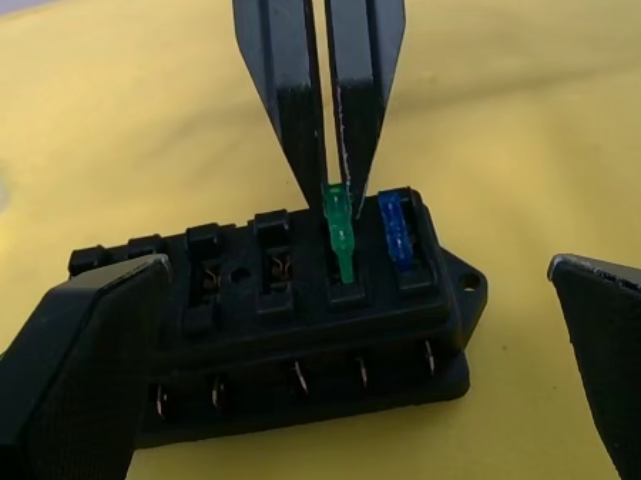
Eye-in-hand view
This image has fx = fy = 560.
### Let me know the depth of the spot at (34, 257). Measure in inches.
8 in

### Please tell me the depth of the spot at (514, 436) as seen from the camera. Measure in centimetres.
12 cm

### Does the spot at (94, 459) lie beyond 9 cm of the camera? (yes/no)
No

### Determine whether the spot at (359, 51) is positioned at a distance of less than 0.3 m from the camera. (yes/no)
Yes

